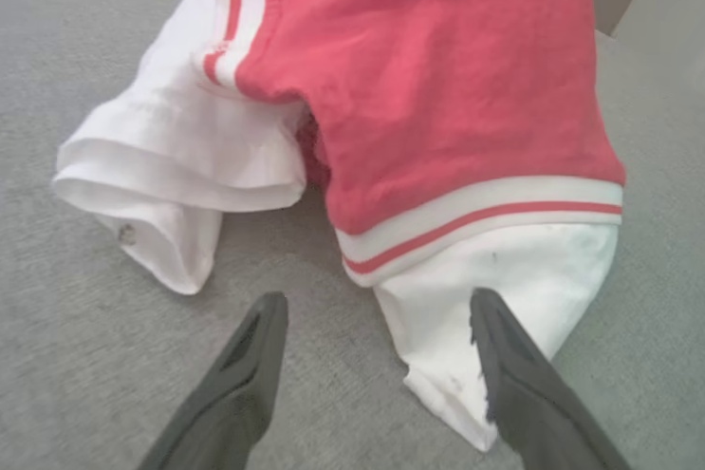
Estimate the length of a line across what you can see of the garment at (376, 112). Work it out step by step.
Physical size ≈ 17.6 cm
Opposite edges: (177, 9), (616, 237)
Apparent size = √((616 − 177)² + (237 − 9)²) = 495 px
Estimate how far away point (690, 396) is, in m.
0.219
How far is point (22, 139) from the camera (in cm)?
17.7
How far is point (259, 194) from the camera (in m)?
0.157
